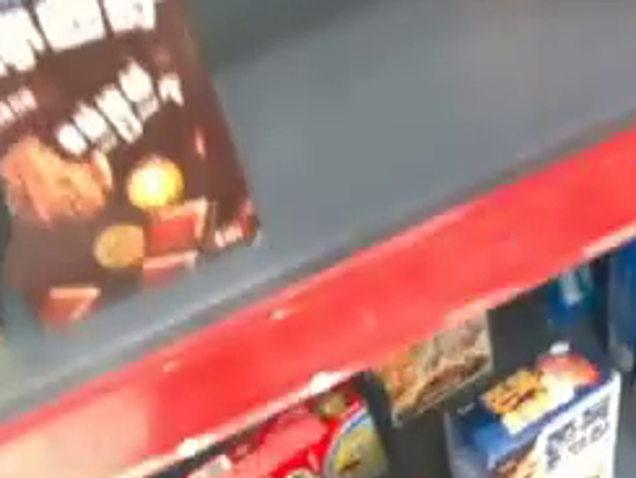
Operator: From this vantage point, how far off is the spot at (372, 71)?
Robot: 38.7 cm.
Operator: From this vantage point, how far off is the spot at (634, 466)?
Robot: 64.5 cm.
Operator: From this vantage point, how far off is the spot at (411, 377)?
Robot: 69.0 cm.
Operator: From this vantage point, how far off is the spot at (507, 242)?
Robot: 33.0 cm.
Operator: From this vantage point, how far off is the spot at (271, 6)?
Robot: 44.4 cm.
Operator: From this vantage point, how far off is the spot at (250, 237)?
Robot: 32.3 cm.
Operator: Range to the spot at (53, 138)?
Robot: 26.2 cm.
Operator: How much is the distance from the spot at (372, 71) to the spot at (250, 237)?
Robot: 11.0 cm.
